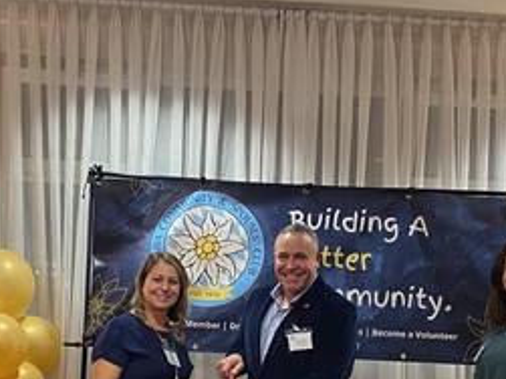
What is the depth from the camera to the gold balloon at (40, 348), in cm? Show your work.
Edges: (38, 316), (47, 374)
True size across the line of sight ≈ 26.3 cm
Size in the image = √((47 − 38)² + (374 − 316)²) = 59 px
Focal length ≈ 910 px
Distance from the camera = focal length × true size ÷ size in the image = 910 × 26.3 ÷ 59 = 405.6 cm
